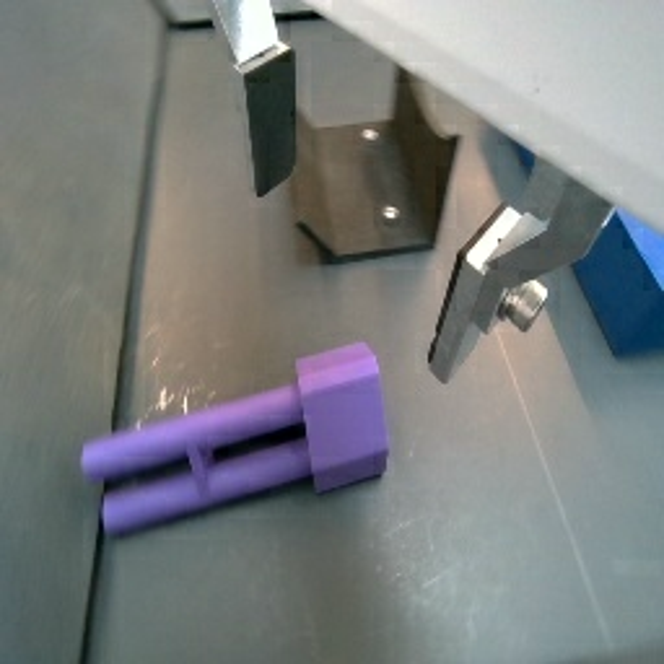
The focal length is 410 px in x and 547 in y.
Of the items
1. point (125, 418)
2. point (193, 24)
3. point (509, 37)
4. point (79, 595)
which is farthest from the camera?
point (193, 24)

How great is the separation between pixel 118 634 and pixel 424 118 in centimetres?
29.9

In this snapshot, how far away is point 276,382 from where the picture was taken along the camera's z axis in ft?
0.852

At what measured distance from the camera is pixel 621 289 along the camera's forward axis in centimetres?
25.8

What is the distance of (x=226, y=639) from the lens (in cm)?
19.7

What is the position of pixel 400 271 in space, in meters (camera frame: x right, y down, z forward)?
(0.057, -0.035, 0.301)

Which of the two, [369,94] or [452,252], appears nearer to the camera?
[452,252]

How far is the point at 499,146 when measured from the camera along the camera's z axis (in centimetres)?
36.6

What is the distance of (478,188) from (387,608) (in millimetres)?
260

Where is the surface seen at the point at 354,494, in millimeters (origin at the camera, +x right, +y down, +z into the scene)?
(17, 67, 228)

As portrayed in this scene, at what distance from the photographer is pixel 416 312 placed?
28.4 centimetres

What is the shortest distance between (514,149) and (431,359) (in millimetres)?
295

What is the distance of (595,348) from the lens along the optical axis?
10.66 inches

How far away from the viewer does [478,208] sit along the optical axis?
330mm

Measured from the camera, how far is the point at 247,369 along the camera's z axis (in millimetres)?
264

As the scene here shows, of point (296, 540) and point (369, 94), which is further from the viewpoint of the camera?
point (369, 94)

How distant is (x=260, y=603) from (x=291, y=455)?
5.7 cm

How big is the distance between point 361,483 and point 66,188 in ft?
0.809

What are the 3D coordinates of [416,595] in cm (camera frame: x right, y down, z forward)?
(4.7, 9.9, 20.5)

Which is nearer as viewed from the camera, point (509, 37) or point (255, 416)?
point (509, 37)

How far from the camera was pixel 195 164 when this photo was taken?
35.5cm

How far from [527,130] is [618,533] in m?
0.226

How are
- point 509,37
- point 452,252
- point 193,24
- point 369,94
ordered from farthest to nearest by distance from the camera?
point 193,24, point 369,94, point 452,252, point 509,37
